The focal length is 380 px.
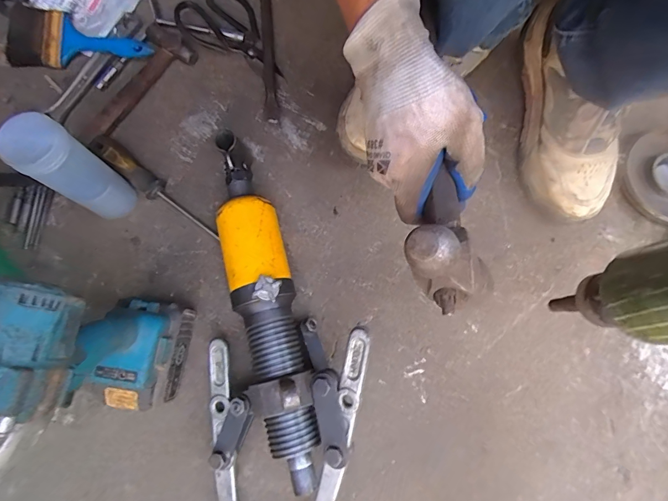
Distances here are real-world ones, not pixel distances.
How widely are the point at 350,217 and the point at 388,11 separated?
274 millimetres

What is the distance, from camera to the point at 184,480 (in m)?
0.427

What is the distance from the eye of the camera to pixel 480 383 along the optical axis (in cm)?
45.8

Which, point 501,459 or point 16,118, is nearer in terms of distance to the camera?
point 16,118

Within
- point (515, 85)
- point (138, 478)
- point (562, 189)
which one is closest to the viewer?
point (138, 478)

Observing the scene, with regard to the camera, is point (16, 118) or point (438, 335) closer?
point (16, 118)

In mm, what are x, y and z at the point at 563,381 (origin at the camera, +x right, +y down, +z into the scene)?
(278, 159, 462)

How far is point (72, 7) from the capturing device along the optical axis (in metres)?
0.536

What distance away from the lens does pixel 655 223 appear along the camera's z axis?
50.3 centimetres

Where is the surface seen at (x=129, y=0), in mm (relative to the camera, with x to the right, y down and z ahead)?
(-301, -366, 549)

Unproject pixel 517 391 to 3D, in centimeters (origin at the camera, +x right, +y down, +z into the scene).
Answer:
(22.1, 17.0, 45.8)

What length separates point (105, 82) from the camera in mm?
520

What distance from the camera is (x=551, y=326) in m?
0.473

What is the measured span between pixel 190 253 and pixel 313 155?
20.7 centimetres

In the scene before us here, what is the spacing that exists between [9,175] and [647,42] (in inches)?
27.36

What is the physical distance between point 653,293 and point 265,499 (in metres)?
0.422

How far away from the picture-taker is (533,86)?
0.491 meters

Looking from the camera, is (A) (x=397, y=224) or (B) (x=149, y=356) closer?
(B) (x=149, y=356)

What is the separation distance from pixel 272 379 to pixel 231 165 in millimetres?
247

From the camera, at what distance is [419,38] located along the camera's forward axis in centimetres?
24.7

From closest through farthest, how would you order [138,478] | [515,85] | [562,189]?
[138,478]
[562,189]
[515,85]

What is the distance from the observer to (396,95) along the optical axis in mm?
250

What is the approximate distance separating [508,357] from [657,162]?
0.334 metres
